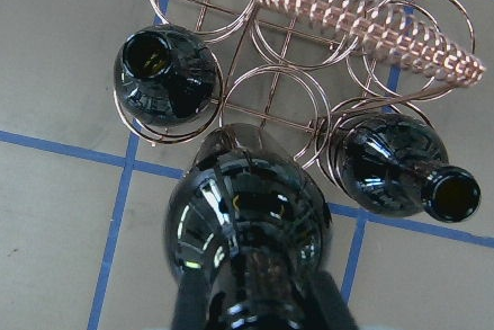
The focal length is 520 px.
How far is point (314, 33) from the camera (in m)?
0.512
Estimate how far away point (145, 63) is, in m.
0.261
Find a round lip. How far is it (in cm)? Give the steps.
Pixel: (135, 42)
Edge pixels: (146, 30), (146, 79)
Apparent size = 79 - 30 = 49 px
True size: about 2.4 cm
Distance from the camera = focal length * true size / apparent size = 520 * 2.4 / 49 = 25.5 cm
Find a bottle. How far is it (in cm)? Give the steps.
Pixel: (392, 168)
Edge pixels: (401, 215), (412, 117)
Apparent size = sqrt((412 - 401)^2 + (215 - 117)^2) = 99 px
True size: about 6.7 cm
Distance from the camera = focal length * true size / apparent size = 520 * 6.7 / 99 = 35.2 cm
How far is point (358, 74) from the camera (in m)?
0.514
